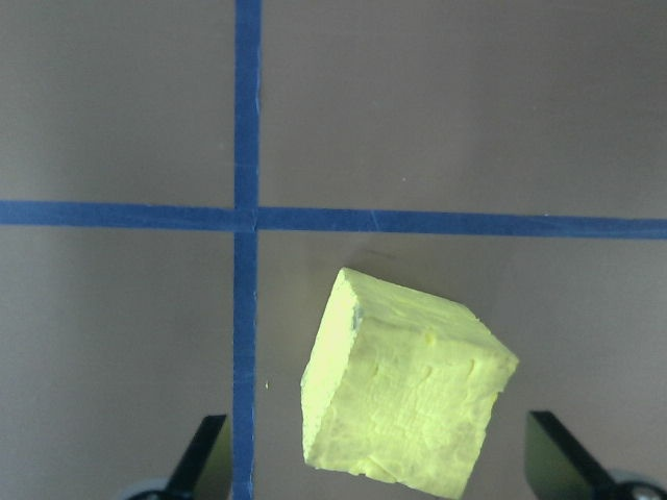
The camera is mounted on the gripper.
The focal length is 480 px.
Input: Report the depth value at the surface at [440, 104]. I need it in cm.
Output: 20.4
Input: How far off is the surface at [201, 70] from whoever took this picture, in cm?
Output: 19.1
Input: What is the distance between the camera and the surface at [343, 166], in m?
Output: 0.206
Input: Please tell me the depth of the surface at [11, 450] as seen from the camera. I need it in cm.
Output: 21.7
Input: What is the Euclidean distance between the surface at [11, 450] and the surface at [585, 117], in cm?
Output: 29.8
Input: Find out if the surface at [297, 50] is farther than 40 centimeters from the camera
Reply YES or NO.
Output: NO
